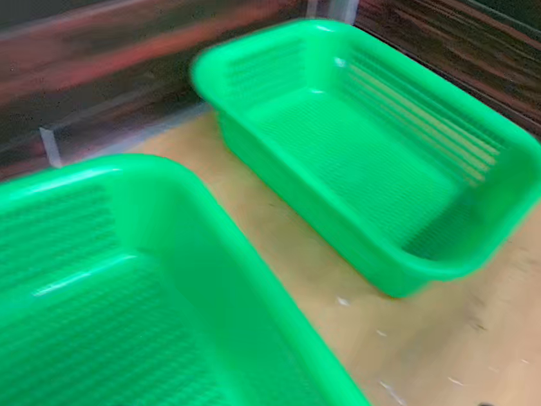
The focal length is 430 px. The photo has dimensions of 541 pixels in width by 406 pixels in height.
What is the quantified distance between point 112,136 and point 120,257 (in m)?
0.184

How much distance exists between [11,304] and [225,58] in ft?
1.046

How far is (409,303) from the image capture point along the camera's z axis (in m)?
0.430

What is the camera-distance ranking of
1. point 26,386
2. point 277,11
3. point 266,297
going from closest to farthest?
point 266,297 < point 26,386 < point 277,11

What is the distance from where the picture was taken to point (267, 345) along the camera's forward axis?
31.4 centimetres

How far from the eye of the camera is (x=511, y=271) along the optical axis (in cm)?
46.8

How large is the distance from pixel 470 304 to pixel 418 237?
83 mm

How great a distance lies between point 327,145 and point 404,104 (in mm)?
113

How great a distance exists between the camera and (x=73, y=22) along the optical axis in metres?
0.428

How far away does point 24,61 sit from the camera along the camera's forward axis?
1.364 feet

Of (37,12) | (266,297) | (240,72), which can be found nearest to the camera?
(266,297)

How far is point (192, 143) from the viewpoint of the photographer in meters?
0.551

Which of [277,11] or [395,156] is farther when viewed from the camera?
[277,11]

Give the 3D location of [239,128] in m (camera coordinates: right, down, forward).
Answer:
(-0.030, -0.071, 0.438)

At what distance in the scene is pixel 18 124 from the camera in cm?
45.0

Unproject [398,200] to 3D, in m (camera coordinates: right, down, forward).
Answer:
(0.156, -0.003, 0.512)

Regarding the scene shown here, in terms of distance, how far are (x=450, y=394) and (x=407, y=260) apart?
126 millimetres

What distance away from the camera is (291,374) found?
0.298 m

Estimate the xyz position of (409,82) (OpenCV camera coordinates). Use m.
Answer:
(0.180, -0.145, 0.540)

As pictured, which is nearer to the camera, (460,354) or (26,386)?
(26,386)

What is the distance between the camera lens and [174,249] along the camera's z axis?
397 millimetres

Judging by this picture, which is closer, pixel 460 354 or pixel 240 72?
pixel 460 354

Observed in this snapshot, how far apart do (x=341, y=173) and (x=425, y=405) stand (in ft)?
0.850
